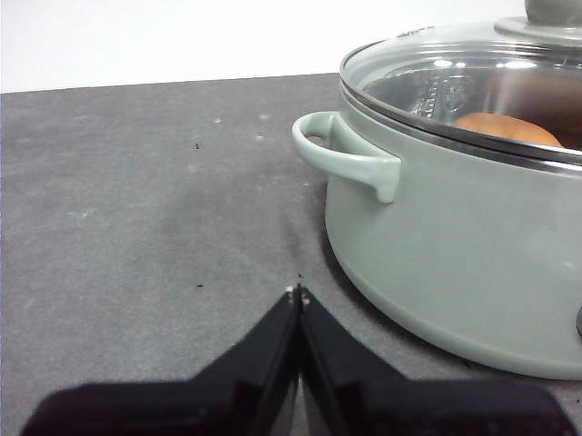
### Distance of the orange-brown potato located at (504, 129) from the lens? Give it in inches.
11.8 inches.

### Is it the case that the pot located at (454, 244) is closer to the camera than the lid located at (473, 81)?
Yes.

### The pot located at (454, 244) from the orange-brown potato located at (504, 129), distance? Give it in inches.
5.8 inches.

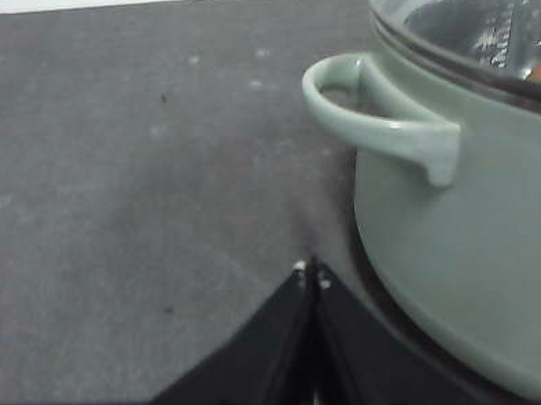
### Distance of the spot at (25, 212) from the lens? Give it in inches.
15.4 inches.

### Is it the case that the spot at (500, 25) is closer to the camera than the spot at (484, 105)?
No.

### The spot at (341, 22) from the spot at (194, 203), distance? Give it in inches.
13.9 inches.

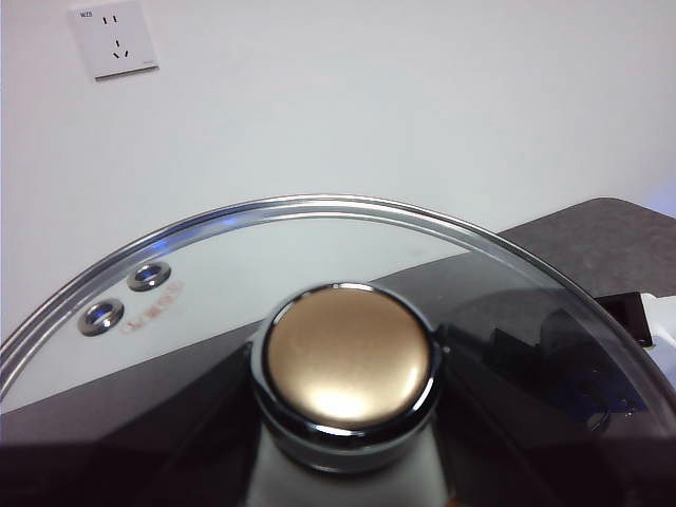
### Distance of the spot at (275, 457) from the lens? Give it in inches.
4.2 inches.

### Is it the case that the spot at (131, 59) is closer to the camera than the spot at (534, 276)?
No.

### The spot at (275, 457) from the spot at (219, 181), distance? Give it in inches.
28.8 inches.

